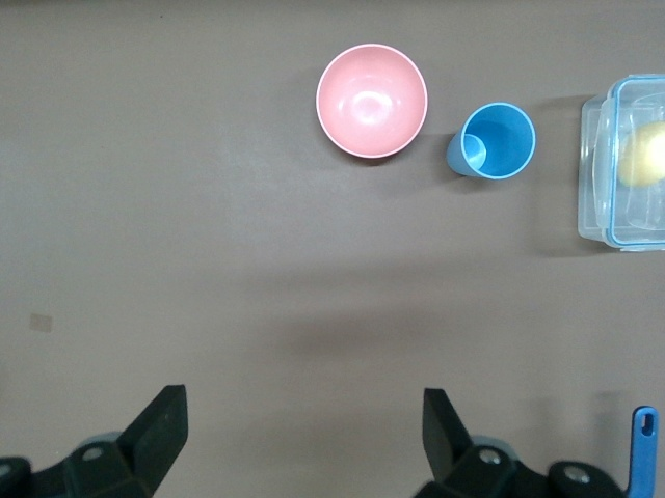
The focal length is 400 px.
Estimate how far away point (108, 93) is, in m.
0.54
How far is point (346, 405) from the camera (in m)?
0.58
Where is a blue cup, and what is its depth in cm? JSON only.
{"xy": [493, 147], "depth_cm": 52.7}
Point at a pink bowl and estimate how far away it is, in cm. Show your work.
Location: (372, 92)
Edge pixels: (371, 44), (371, 157)
Size in pixels = 157 − 44 = 113 px
Actual size ≈ 13.6 cm
Distance from the camera = focal length × actual size / size in pixels = 400 × 13.6 / 113 = 48.1 cm
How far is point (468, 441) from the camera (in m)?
0.12
